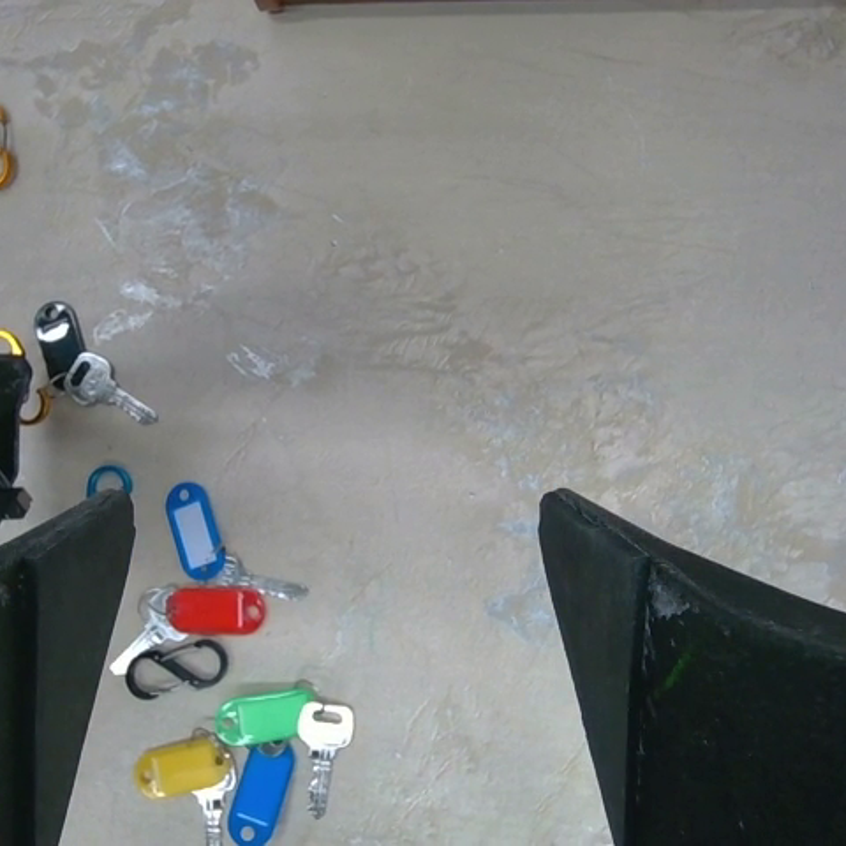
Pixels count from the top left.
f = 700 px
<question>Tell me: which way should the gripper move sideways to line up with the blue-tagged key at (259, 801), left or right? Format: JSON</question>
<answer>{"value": "left"}</answer>
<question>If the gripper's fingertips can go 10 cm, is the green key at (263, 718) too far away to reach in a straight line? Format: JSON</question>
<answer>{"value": true}</answer>
